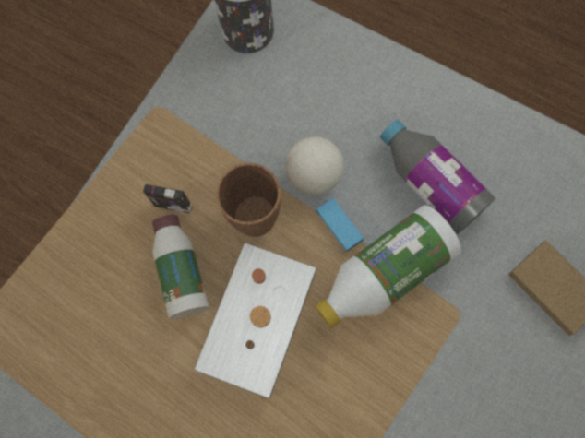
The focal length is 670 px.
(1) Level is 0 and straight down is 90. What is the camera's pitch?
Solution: 74°
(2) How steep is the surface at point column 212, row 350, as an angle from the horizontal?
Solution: 0°
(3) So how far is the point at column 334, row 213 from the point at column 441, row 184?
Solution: 12.6 cm
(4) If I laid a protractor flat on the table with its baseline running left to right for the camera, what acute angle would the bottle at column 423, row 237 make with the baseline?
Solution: 36°
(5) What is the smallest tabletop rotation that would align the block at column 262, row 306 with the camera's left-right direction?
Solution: 70°
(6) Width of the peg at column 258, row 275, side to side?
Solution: 1.5 cm
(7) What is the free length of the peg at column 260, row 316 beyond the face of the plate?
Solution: 1.0 cm
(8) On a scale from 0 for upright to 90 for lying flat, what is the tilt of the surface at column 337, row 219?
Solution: 90°
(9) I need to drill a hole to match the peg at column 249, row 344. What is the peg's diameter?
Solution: 0.9 cm
